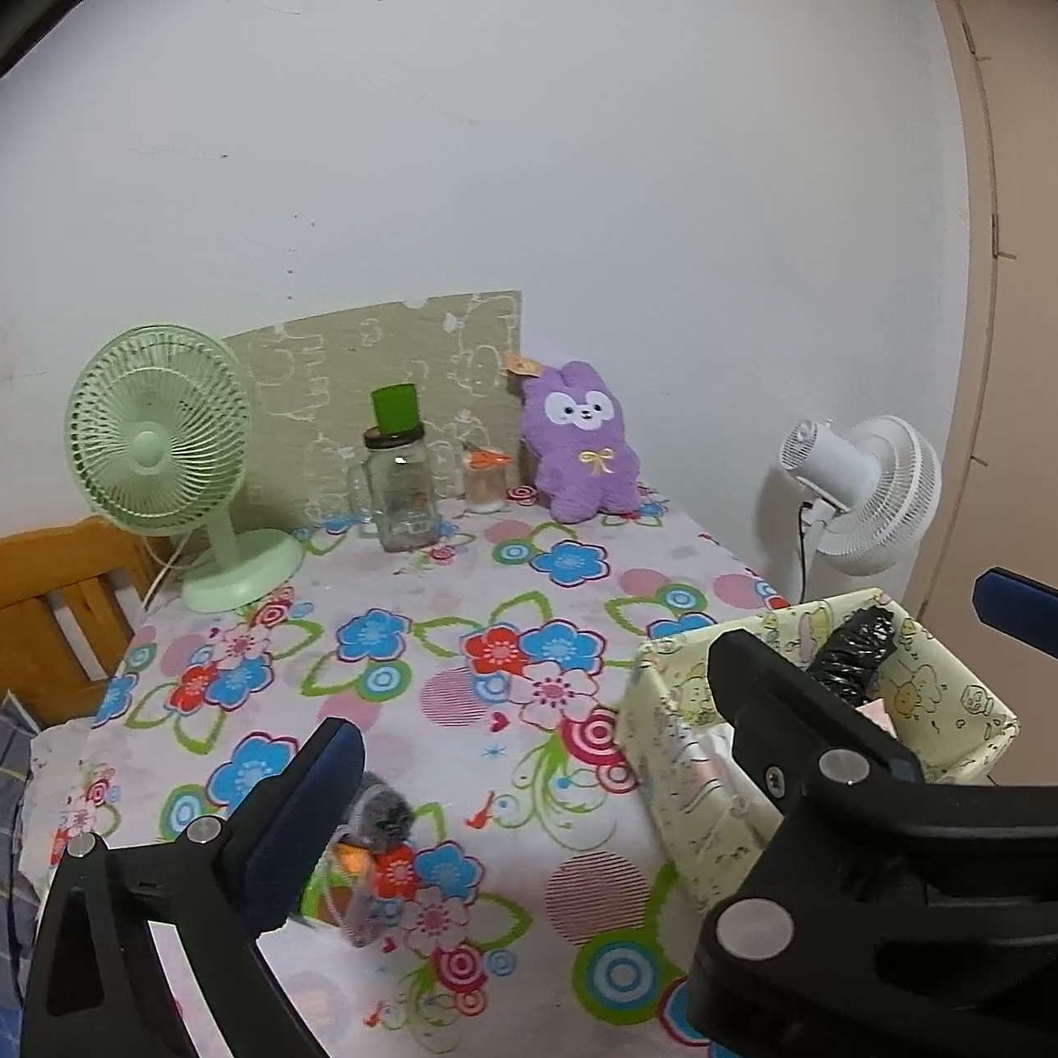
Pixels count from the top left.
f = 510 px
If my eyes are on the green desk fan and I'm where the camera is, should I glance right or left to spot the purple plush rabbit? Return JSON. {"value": "right"}
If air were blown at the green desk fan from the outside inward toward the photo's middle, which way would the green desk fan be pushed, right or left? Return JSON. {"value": "right"}
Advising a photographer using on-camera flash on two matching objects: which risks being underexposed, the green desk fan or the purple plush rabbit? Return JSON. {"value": "the purple plush rabbit"}
